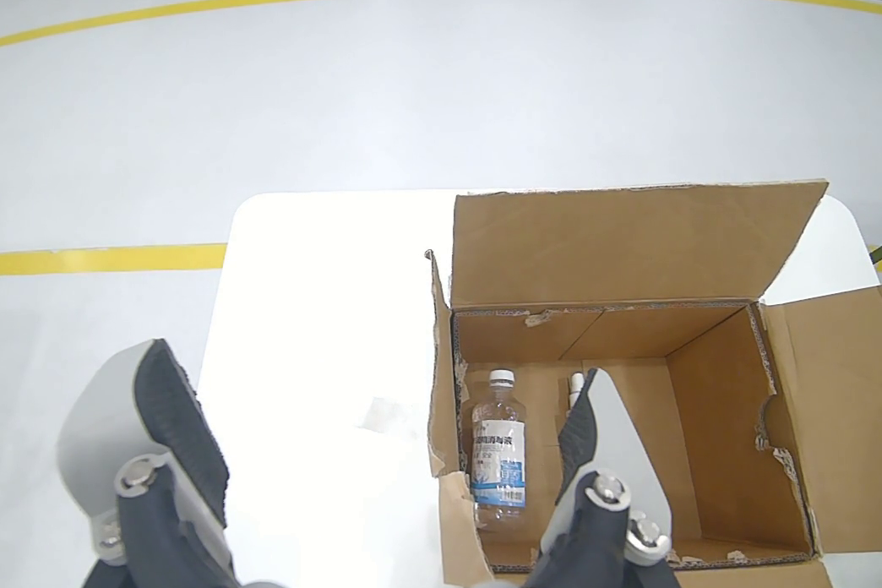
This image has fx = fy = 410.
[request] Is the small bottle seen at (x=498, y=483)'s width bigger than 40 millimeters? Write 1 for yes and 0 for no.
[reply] 1
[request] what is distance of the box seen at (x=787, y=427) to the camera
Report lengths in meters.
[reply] 0.340
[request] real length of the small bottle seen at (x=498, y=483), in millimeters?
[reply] 182
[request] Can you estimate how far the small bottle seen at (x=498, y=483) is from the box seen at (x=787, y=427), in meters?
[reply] 0.267
